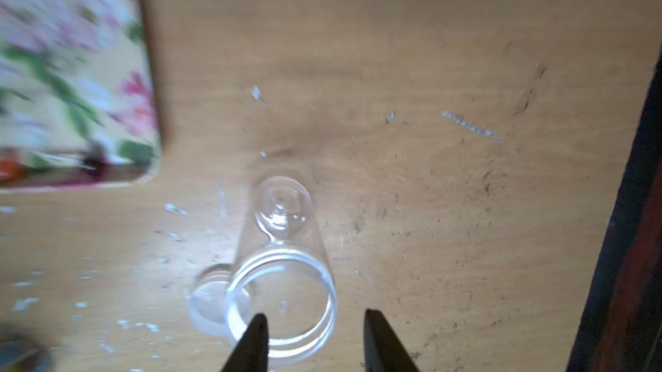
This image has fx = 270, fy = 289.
Measured at the fingertips, my distance to the flowered tray at 34,113 is 235mm.
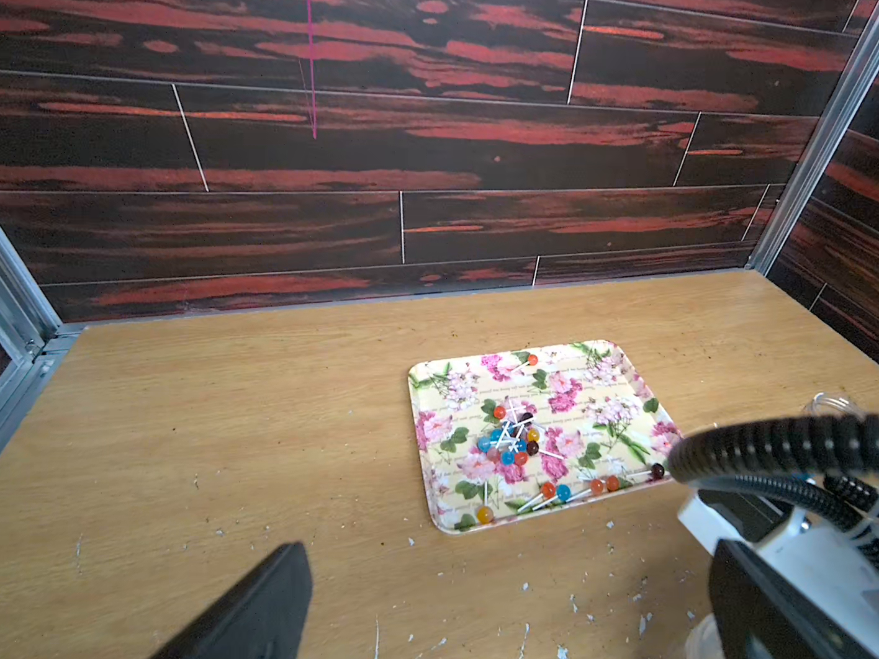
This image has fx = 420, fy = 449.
Measured at the fingertips, my distance to the flowered tray at 600,422 is 421mm.
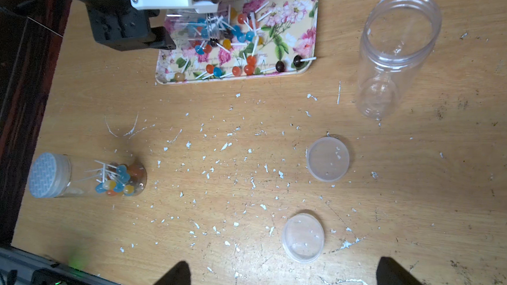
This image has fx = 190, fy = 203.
Measured at the fingertips, my distance to the flowered tray at 285,32 is 316mm.
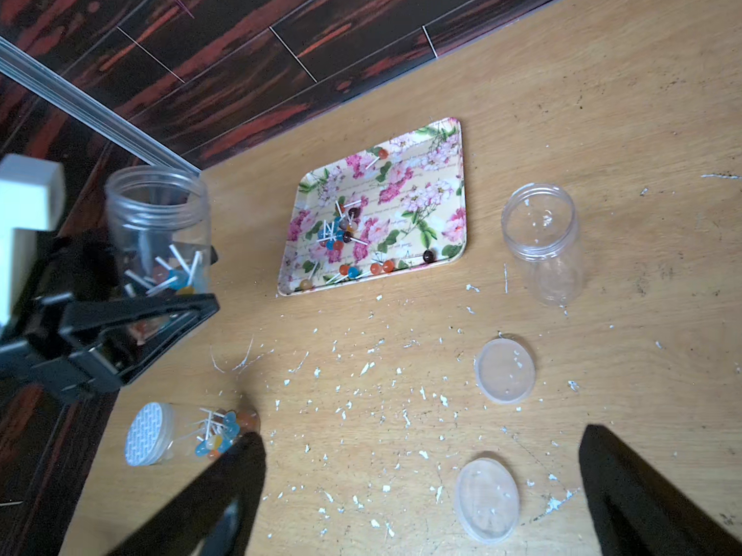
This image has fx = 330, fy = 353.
Measured at the fingertips, my distance to the flowery rectangular tray at 403,180 is 406mm.
